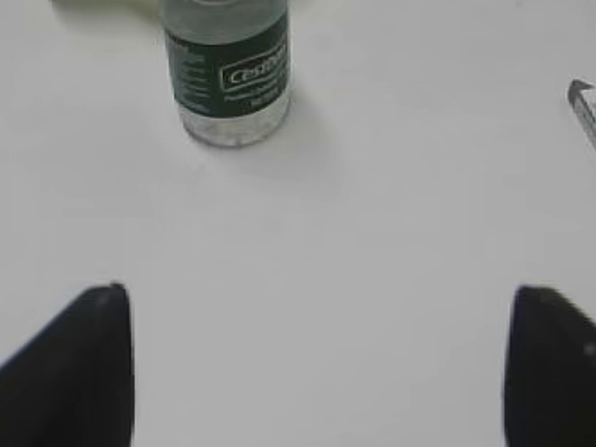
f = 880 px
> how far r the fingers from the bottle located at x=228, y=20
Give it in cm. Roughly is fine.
Around 29 cm
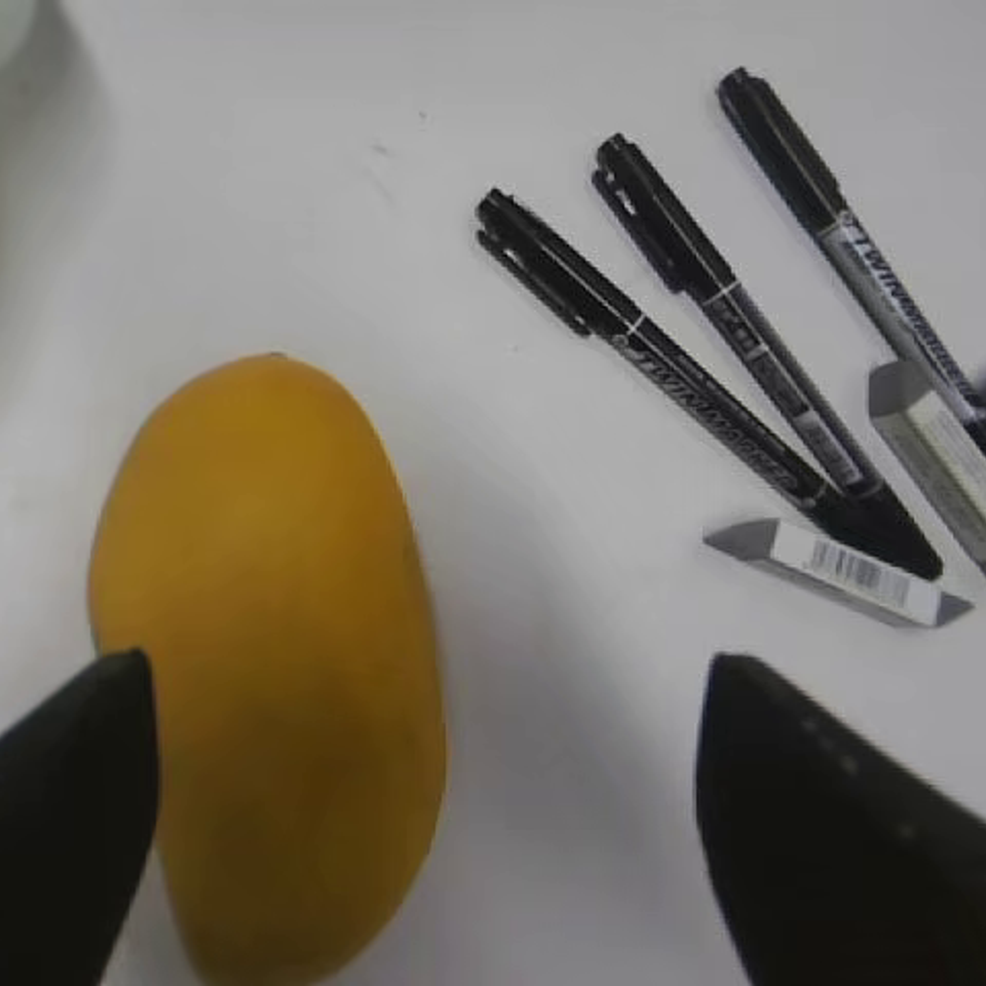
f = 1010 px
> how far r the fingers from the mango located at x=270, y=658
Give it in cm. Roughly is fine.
Around 7 cm
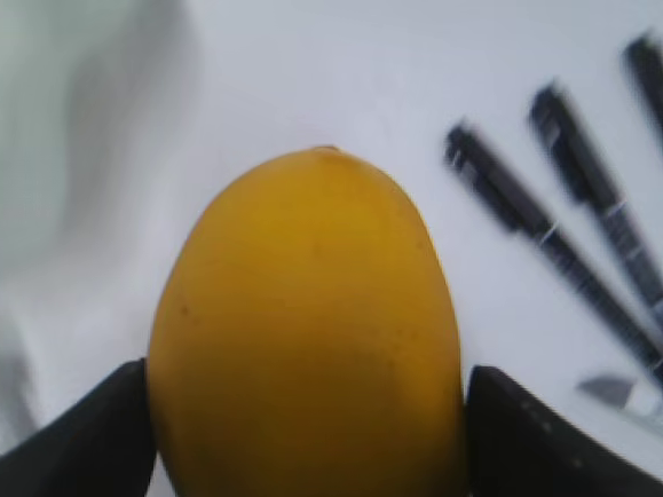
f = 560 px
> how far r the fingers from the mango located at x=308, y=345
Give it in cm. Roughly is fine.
Around 4 cm
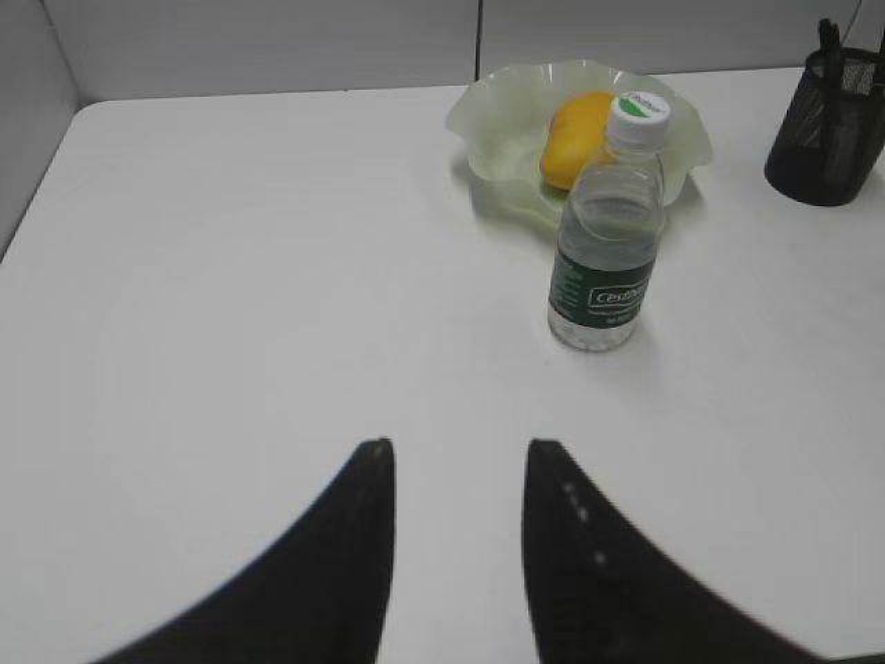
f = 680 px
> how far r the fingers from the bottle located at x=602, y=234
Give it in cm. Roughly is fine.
Around 30 cm
